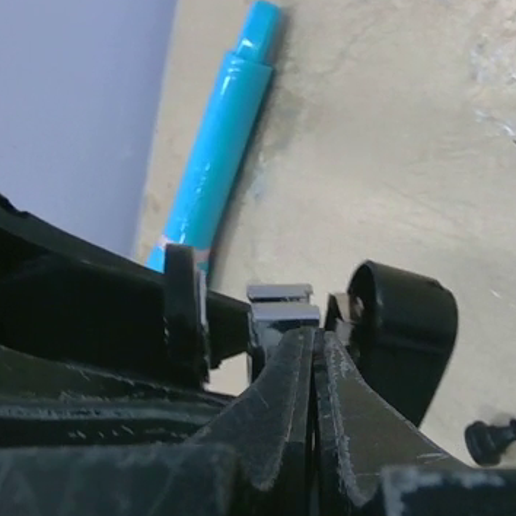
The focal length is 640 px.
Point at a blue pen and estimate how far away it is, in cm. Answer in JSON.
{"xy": [241, 83], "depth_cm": 39.8}
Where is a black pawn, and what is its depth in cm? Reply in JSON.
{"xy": [490, 439], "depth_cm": 27.4}
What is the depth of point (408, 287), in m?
0.158
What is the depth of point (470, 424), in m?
0.281
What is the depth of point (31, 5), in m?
0.499
